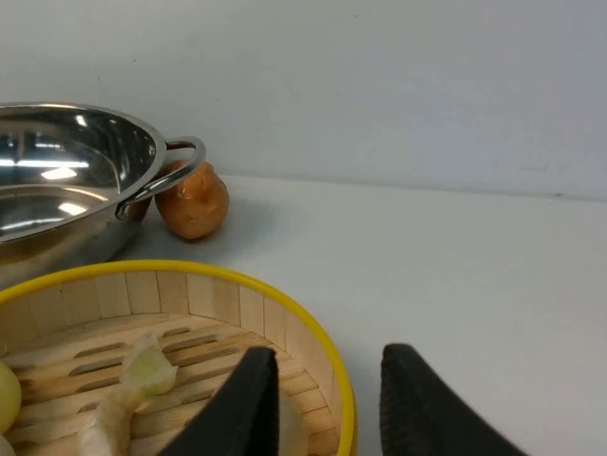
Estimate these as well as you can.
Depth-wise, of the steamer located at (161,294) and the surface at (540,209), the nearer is the steamer located at (161,294).
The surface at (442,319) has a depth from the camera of 0.396 m.
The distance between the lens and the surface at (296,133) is 0.581 m.
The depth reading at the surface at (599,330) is 0.393 m.
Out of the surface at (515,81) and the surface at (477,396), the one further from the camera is the surface at (515,81).
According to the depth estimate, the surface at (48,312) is 0.324 m from the camera.
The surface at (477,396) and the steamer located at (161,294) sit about 0.196 m from each other.
